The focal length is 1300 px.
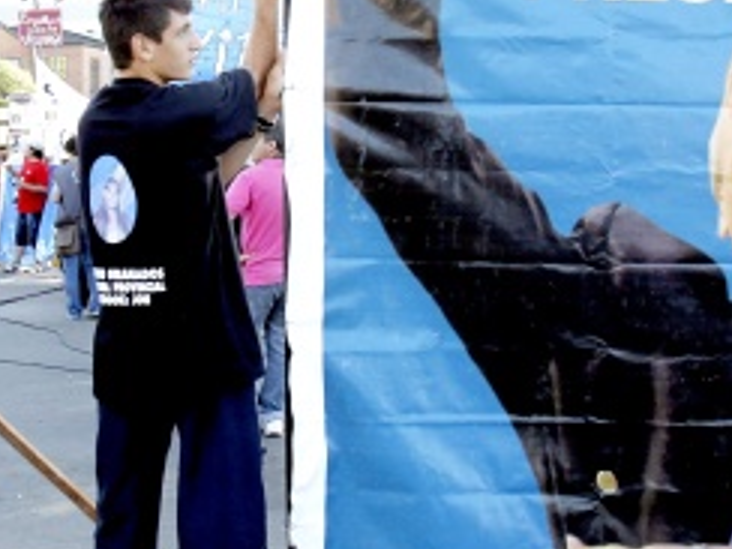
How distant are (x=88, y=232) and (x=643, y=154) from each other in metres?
1.34

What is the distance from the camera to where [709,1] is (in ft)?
9.92

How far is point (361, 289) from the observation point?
297 centimetres

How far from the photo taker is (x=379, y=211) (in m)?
2.96

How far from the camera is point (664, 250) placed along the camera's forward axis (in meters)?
3.04

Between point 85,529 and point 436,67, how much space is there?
3.49m

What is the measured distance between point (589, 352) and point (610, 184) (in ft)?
1.27

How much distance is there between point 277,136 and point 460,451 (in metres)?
2.38

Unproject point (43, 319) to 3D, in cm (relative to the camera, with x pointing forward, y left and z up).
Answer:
(1321, 328, -45)

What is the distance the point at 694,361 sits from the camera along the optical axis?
3032 mm

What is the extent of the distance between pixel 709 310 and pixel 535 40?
0.74 m

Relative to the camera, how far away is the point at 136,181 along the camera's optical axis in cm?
307

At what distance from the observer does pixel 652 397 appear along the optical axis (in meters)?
3.02

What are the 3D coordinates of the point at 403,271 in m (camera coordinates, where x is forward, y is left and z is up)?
(2.98, -0.08, 0.01)

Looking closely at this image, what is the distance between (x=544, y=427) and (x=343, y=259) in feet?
1.95

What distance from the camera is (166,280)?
3070 mm

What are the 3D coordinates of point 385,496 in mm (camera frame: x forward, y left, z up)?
(2991, -42, -498)

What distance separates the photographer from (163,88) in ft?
10.0
